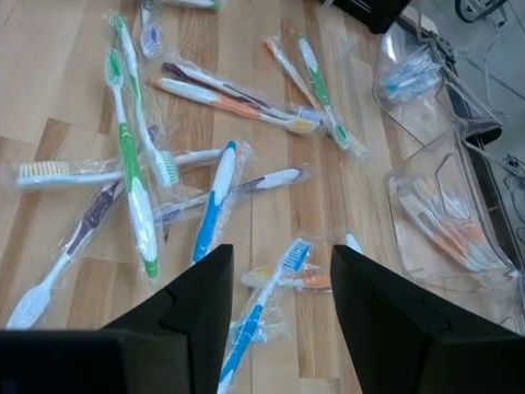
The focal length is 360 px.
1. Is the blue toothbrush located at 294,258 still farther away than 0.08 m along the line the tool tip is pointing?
yes
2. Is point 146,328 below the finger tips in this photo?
Yes.
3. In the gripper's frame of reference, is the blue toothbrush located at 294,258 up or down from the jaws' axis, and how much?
Go 9.1 cm down.
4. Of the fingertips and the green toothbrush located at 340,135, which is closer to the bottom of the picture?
The fingertips are closer to the bottom edge than the green toothbrush located at 340,135.
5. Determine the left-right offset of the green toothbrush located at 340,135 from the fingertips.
Looks like 9.7 cm to the right.
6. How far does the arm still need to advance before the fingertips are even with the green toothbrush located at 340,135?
Approx. 32.6 cm.
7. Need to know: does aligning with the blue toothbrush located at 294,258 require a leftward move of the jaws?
no
